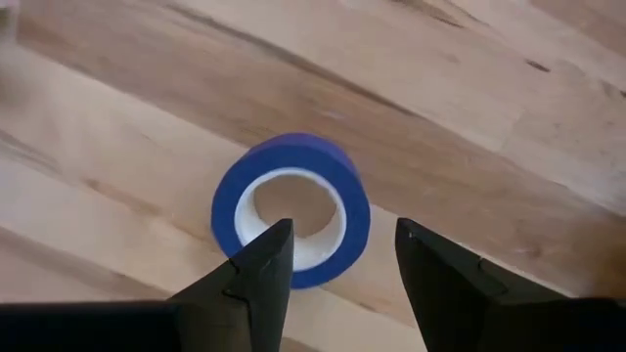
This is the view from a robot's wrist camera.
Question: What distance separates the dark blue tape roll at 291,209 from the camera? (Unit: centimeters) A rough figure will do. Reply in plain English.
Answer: The dark blue tape roll at 291,209 appears at a camera distance of 15 cm.

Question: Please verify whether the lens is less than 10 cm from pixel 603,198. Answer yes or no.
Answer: no

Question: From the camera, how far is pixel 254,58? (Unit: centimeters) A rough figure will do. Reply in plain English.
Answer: The camera sees pixel 254,58 at a depth of 13 cm.

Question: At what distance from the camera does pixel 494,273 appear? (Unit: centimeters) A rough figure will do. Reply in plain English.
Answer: The z-distance from the camera to pixel 494,273 is 7 cm.

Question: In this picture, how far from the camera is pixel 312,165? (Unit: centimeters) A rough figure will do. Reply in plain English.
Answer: From the lens, pixel 312,165 is about 12 cm away.

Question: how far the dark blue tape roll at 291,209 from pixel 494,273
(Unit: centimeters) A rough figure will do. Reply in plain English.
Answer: A string stretched from the dark blue tape roll at 291,209 to pixel 494,273 would measure 10 cm.

